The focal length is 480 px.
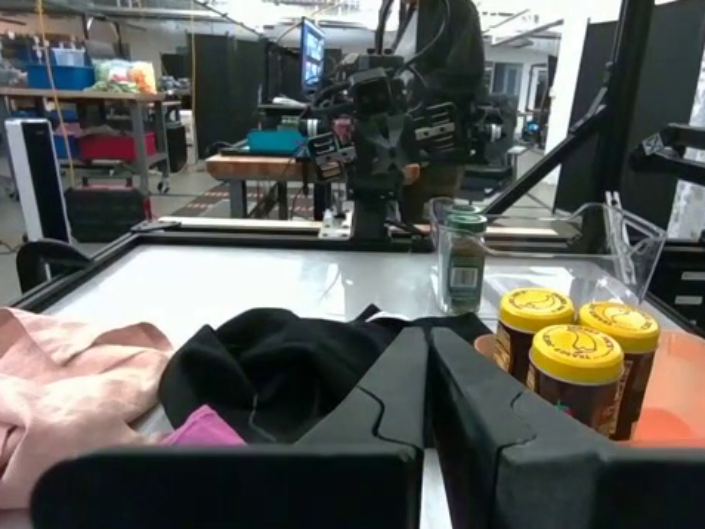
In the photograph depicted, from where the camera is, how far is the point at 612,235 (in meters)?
0.679

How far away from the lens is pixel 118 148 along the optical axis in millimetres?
3564

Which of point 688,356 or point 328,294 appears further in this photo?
point 328,294

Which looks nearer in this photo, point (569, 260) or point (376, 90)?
point (376, 90)

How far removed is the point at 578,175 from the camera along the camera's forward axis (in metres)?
0.759

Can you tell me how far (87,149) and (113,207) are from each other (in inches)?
34.17

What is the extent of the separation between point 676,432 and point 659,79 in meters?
2.148

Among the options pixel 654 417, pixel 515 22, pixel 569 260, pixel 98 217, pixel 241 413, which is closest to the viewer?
pixel 241 413

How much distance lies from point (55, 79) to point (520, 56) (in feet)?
10.853

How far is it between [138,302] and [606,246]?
0.660 m

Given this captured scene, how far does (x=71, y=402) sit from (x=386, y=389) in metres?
0.319

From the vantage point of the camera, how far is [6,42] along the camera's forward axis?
137.81 inches

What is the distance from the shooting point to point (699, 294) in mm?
752

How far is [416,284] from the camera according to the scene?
63.5 centimetres

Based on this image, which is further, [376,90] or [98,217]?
[98,217]

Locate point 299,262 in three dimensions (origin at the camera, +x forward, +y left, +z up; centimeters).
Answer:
(71.0, 7.6, 0.3)

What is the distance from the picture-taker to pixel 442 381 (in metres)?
0.083

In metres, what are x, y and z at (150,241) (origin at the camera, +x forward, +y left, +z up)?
(0.789, 0.322, 0.037)

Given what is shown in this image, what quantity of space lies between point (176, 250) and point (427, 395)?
728 millimetres

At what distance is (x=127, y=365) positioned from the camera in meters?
0.400

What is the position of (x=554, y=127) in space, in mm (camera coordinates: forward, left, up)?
(3232, -1410, 951)

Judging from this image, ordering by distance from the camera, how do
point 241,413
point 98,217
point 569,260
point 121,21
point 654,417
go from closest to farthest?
point 241,413, point 654,417, point 569,260, point 98,217, point 121,21

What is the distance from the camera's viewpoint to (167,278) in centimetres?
64.5
